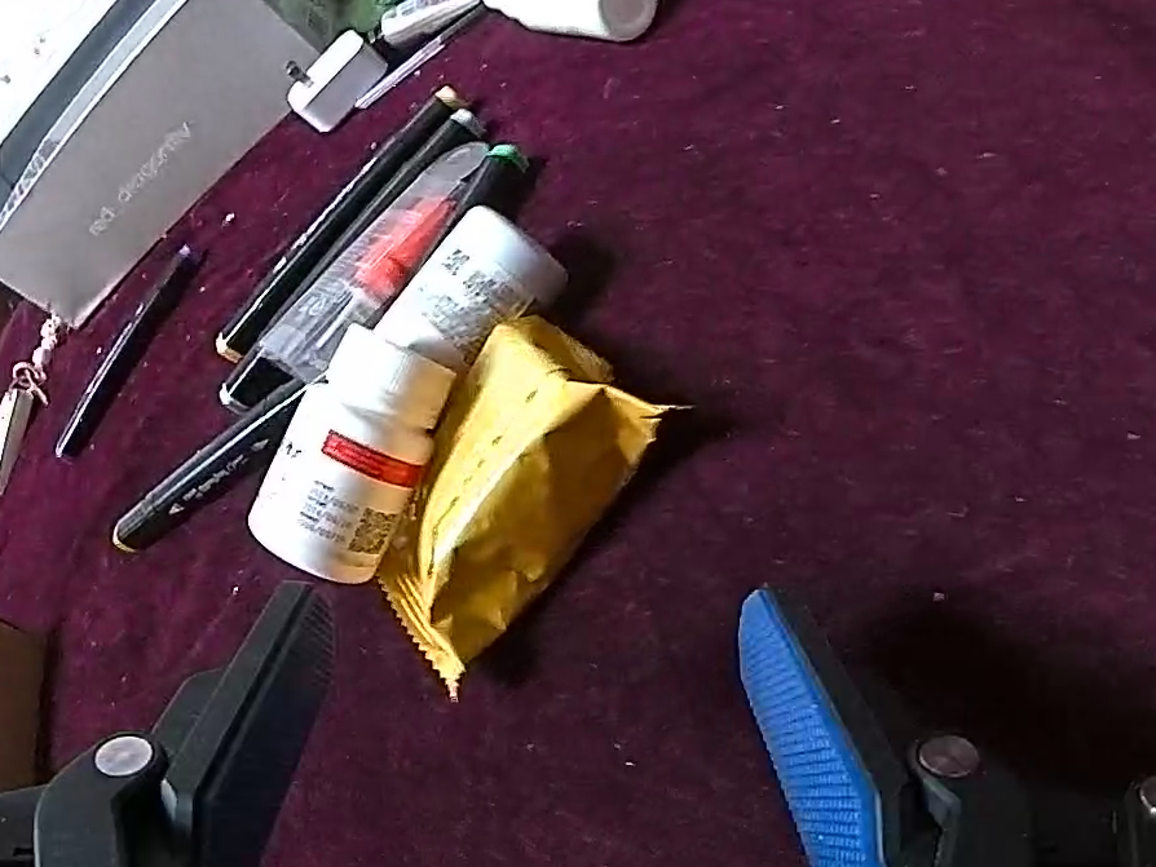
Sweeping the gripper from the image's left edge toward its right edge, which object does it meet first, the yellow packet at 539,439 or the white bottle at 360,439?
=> the white bottle
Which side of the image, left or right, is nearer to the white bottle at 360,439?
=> left
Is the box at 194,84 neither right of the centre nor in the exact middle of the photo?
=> yes
